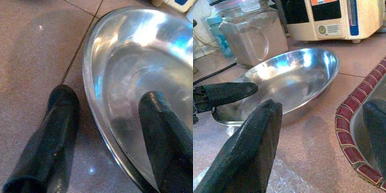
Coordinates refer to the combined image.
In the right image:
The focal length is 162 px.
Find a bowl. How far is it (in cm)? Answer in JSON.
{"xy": [289, 77], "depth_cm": 28.6}
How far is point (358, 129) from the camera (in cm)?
19.6
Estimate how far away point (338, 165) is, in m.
0.134
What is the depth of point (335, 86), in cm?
24.0
